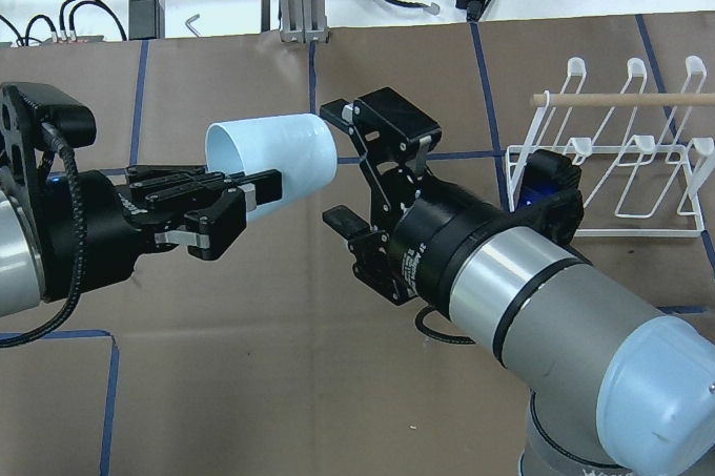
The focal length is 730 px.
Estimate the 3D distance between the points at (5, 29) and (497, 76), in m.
0.79
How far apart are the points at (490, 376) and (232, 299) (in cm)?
32.1
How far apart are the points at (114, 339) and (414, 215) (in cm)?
53.2
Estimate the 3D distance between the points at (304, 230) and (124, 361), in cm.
27.9
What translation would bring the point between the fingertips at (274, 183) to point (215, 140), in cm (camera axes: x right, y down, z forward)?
-4.8, -4.0, 3.1
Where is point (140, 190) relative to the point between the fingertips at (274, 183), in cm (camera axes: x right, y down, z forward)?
-8.8, 1.5, -5.0
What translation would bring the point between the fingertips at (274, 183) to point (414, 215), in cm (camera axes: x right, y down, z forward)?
9.1, 3.7, -8.1
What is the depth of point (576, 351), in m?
0.38
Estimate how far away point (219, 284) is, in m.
0.92
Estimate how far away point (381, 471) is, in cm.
80.7
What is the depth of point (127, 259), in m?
0.46
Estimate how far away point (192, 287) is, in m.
0.91
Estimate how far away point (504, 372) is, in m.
0.84
